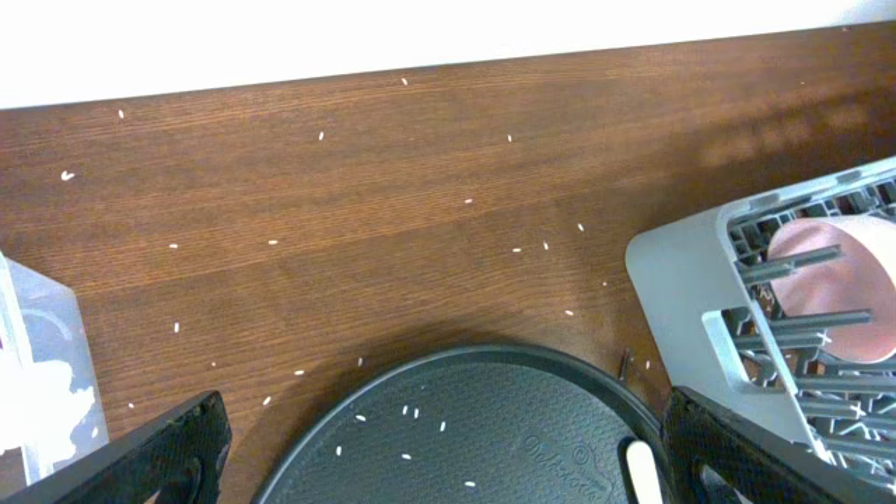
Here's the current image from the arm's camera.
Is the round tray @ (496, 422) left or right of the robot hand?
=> Right.
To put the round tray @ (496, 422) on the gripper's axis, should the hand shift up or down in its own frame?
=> Down.
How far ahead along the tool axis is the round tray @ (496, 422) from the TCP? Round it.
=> 7 in.
